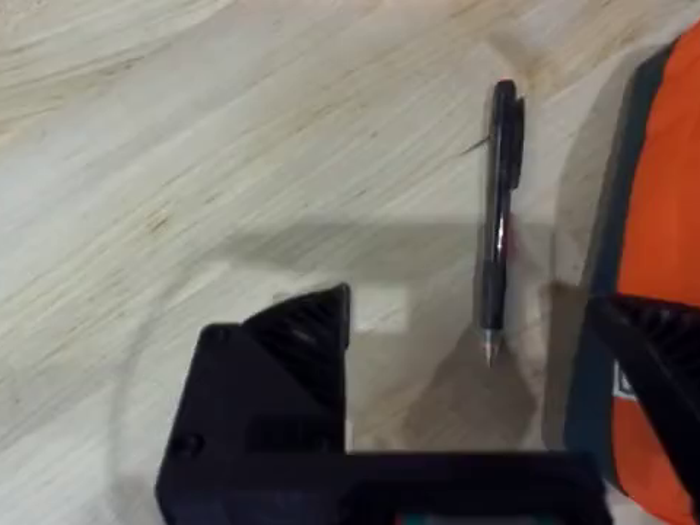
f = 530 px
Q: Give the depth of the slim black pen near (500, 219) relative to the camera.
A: 26.7 cm.
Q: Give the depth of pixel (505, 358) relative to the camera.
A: 26.7 cm.
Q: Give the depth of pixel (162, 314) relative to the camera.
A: 27.2 cm.
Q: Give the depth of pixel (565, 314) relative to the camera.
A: 26.9 cm.
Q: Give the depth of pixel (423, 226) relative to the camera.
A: 27.4 cm.
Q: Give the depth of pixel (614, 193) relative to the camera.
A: 27.3 cm.
